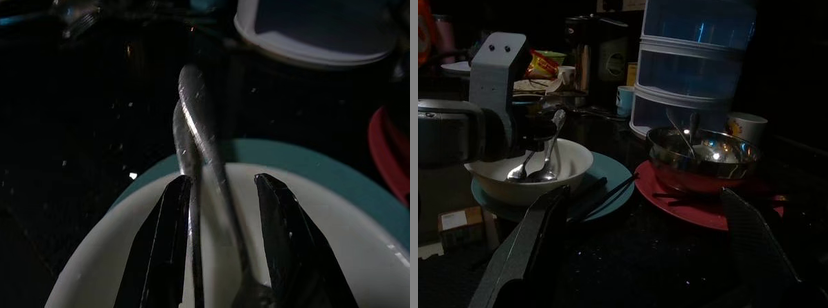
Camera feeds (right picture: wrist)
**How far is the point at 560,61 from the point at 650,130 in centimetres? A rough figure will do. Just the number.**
91

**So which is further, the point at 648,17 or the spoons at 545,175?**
point at 648,17

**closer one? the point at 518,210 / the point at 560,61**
point at 518,210

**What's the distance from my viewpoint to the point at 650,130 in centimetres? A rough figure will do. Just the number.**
44

